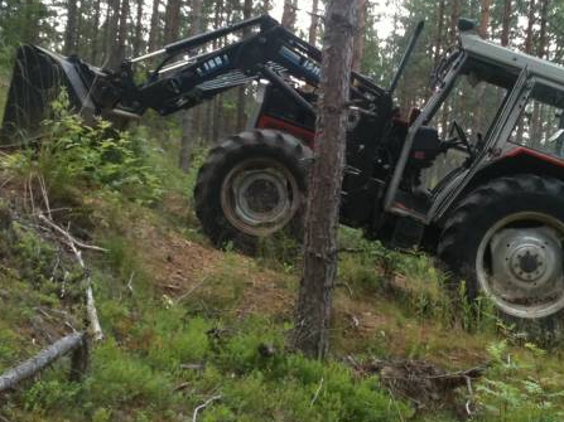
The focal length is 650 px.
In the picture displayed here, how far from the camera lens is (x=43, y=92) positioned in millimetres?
6989

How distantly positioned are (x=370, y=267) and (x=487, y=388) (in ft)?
8.05

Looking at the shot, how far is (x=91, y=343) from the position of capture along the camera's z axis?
3.60 meters

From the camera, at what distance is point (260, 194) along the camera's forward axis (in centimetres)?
655

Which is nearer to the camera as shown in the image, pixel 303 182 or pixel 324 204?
pixel 324 204

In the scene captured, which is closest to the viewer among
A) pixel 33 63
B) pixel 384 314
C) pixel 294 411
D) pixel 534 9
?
pixel 294 411

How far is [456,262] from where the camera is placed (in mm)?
5570

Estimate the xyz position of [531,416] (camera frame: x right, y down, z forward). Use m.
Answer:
(1.56, 1.29, 3.95)

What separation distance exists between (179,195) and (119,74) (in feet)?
5.98

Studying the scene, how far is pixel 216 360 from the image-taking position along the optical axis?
13.2ft

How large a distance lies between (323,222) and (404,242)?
2.20m

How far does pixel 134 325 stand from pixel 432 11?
1006 inches

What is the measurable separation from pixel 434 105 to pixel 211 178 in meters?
2.27

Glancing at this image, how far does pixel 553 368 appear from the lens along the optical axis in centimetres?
493

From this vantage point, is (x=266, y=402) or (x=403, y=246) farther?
(x=403, y=246)

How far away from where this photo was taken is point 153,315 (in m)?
4.44

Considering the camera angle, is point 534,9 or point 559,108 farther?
point 534,9

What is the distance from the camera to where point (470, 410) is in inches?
160

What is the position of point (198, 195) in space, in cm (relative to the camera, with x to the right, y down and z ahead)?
(-79, -15, 646)

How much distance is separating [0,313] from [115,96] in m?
4.15

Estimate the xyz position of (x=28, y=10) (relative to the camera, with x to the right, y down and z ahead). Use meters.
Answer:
(-8.67, -6.96, 23.43)

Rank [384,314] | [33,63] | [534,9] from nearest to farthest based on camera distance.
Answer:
[384,314] < [33,63] < [534,9]

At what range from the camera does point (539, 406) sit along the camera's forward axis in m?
4.04
